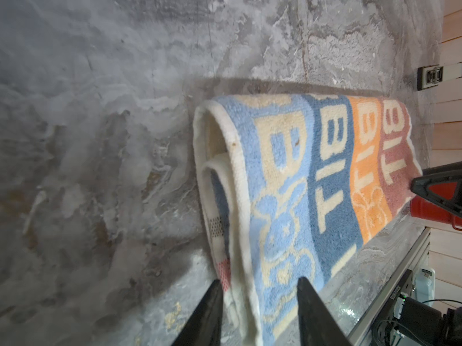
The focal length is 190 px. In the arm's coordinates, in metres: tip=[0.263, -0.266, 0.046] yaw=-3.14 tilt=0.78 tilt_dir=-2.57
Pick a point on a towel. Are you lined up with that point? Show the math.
Towel: pixel (308, 167)
Going straight down, the gripper lands at: (244, 279)
Gap right in the picture: about 0.054 m
Gap up in the picture: about 0.054 m
Picture right, in the arm's axes = (cos(yaw), sin(yaw)) = (cos(-3.14), sin(-3.14)) = (-1.000, -0.002)
Picture up, in the arm's axes = (-sin(yaw), cos(yaw)) = (0.002, -1.000)
Move = gap right * picture right + gap up * picture up = 0.054 * (-1.000, -0.002) + 0.054 * (0.002, -1.000) = (-0.054, -0.054) m
New position = tip + move = (0.263, -0.266) + (-0.054, -0.054) = (0.209, -0.320) m
Length of the move = sqrt((-0.054)^2 + (-0.054)^2) = 0.076 m
Lined up (within 0.02 m)? 0.076 >= 0.02, so no
